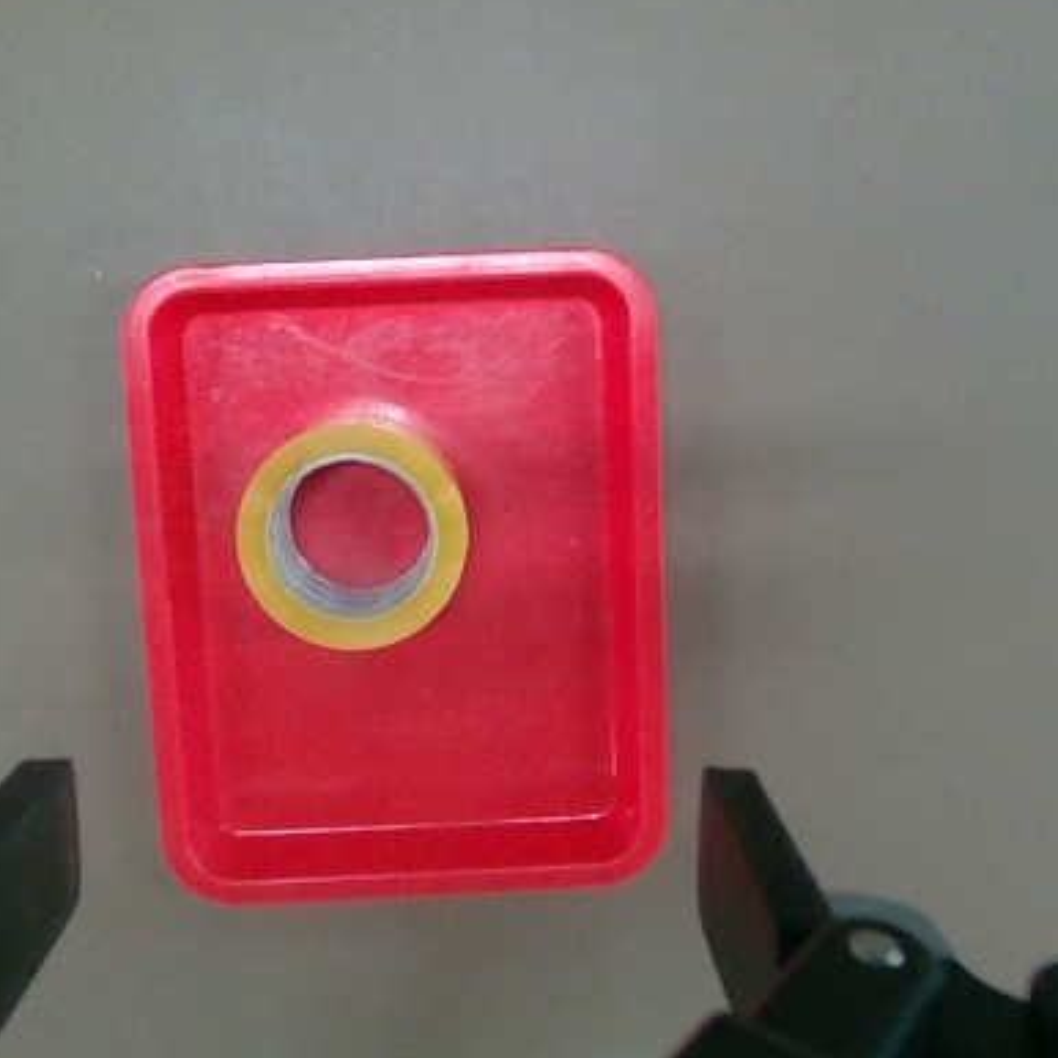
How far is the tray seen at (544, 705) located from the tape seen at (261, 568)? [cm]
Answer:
17.5cm
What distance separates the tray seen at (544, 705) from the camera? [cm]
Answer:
57.6cm
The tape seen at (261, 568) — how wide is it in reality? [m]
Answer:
0.112m
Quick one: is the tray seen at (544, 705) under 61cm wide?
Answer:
Yes
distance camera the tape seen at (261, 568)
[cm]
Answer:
51.5cm
